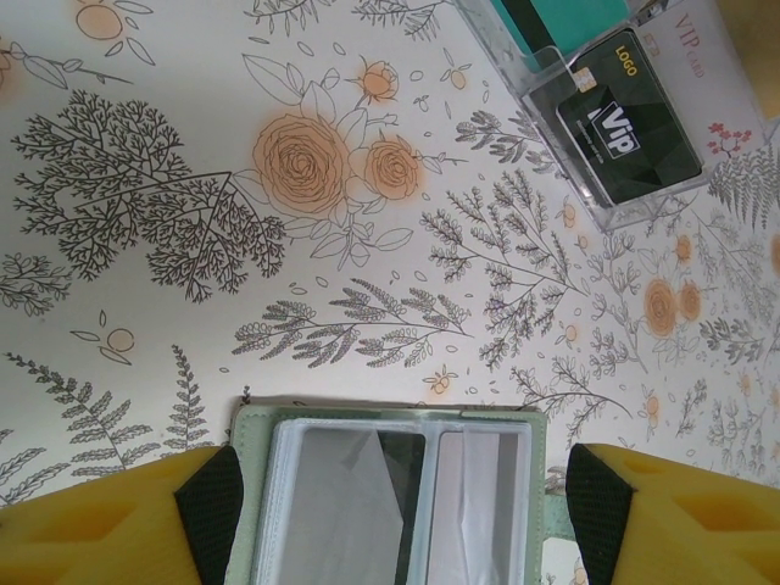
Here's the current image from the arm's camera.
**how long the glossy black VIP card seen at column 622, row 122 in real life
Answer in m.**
The maximum extent of the glossy black VIP card seen at column 622, row 122 is roughly 0.086 meters.

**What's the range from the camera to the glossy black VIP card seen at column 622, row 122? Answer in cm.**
Measured from the camera, the glossy black VIP card seen at column 622, row 122 is 24.7 centimeters away.

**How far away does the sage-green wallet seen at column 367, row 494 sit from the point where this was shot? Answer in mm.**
The camera is separated from the sage-green wallet seen at column 367, row 494 by 188 millimeters.

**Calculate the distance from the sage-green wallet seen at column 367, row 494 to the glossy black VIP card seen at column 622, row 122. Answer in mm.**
The real-world distance between the sage-green wallet seen at column 367, row 494 and the glossy black VIP card seen at column 622, row 122 is approximately 221 millimeters.

